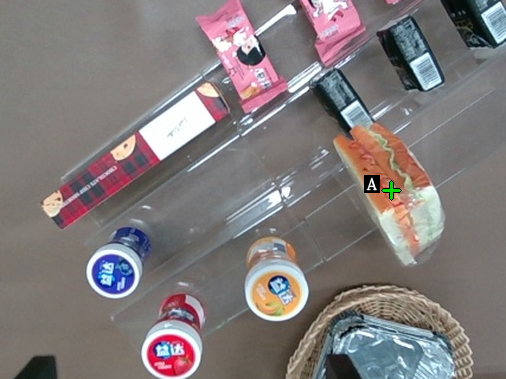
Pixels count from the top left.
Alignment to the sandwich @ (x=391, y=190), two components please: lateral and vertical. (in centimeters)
right: 14.2 centimeters / up: 3.6 centimeters

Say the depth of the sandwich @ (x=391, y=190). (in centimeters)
36.3 centimeters

